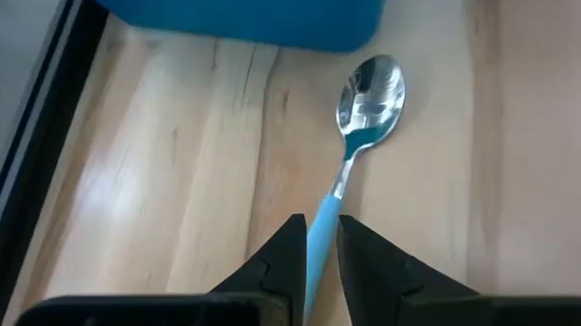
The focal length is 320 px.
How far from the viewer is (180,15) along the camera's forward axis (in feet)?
0.581

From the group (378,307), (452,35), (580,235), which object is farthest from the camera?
(452,35)

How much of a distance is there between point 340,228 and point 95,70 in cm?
20.1

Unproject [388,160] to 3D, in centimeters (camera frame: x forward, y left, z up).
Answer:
(14.7, -4.5, 0.1)

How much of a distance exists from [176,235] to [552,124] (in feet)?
0.587

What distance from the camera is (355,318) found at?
8.4cm

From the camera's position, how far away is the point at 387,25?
0.548 feet

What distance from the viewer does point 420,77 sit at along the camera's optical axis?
15.4 centimetres

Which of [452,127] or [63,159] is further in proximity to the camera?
[63,159]

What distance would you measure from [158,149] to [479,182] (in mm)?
162

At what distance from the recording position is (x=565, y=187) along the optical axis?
0.414ft

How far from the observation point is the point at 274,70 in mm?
177

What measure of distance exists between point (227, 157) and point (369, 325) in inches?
4.57

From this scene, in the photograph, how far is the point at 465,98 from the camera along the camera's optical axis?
5.76 inches

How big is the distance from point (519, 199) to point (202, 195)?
0.143m

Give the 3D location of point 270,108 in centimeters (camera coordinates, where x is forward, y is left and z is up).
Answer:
(17.1, 1.1, 2.9)

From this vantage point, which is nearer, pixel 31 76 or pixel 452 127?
pixel 452 127

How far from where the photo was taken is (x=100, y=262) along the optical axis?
0.558 ft

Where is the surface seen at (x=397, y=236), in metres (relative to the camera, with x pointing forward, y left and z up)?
(0.137, -0.046, -0.032)

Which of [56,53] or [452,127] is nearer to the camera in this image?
[452,127]

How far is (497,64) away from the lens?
0.147m

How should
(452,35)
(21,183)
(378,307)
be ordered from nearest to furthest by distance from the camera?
(378,307) → (452,35) → (21,183)

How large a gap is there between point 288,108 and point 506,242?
0.373 feet
